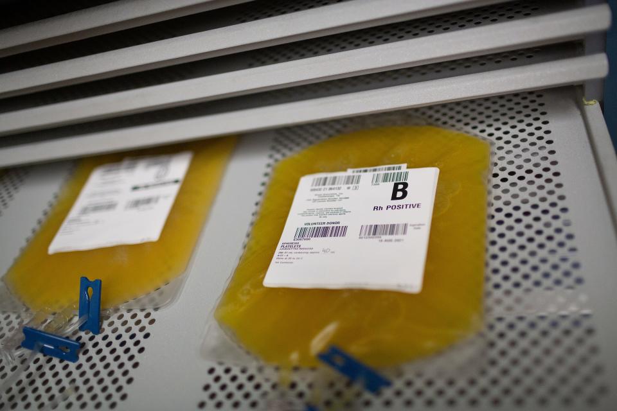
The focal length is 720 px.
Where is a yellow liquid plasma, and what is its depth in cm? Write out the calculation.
Pixel: (369, 309)
Opposite edges: (245, 348), (488, 165)
Apparent size = √((488 − 245)² + (348 − 165)²) = 304 px
Physical size ≈ 18.0 cm
Distance = focal length × physical size / apparent size = 720 × 18.0 / 304 = 42.6 cm
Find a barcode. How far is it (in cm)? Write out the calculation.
Pixel: (321, 231)
Opposite edges: (295, 233), (346, 230)
Apparent size = √((346 − 295)² + (233 − 230)²) = 51 px
Physical size ≈ 3.2 cm
Distance = focal length × physical size / apparent size = 720 × 3.2 / 51 = 45.2 cm
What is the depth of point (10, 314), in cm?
48.6
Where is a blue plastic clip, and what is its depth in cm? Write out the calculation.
Pixel: (353, 369)
Opposite edges: (321, 352), (387, 386)
Apparent size = √((387 − 321)² + (386 − 352)²) = 74 px
Physical size ≈ 4.0 cm
Distance = focal length × physical size / apparent size = 720 × 4.0 / 74 = 38.9 cm
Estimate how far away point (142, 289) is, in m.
0.475
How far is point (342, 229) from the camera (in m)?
0.447
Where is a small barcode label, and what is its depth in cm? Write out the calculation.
Pixel: (377, 169)
Opposite edges: (348, 170), (402, 167)
Apparent size = √((402 − 348)² + (170 − 167)²) = 54 px
Physical size ≈ 3.6 cm
Distance = focal length × physical size / apparent size = 720 × 3.6 / 54 = 48.0 cm
